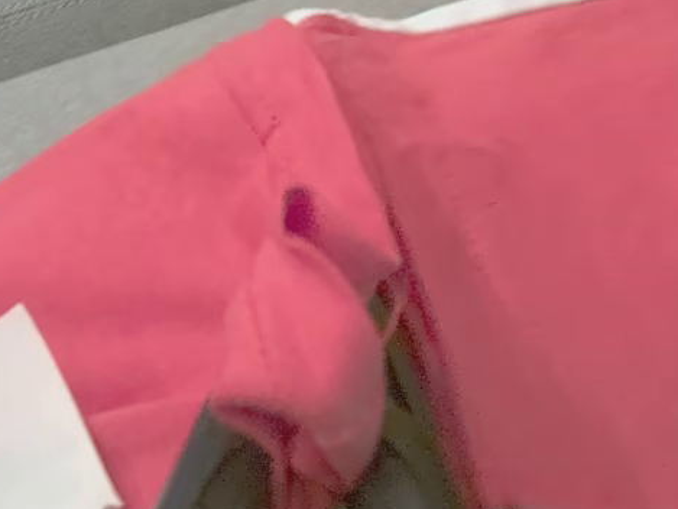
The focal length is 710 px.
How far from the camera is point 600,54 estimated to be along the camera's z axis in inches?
5.88

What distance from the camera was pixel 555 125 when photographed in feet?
0.437

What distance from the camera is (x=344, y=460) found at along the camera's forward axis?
7.4 cm

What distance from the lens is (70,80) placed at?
26.2cm

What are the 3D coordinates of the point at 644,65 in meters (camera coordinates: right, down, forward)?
(0.061, -0.038, 0.145)

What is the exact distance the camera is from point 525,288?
0.356 feet

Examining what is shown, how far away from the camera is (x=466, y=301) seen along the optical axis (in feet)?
0.342

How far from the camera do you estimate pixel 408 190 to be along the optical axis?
11.8 centimetres

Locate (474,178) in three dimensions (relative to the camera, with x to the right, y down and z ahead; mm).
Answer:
(23, -13, 123)

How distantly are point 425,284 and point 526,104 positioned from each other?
5.3 cm

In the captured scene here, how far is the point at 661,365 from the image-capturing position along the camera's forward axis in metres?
0.101

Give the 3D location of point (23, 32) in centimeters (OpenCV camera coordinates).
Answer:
(-17.3, -12.2, 38.1)

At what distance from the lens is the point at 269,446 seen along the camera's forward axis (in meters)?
0.074

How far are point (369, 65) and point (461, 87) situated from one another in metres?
0.021

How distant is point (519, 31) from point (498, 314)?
85 millimetres
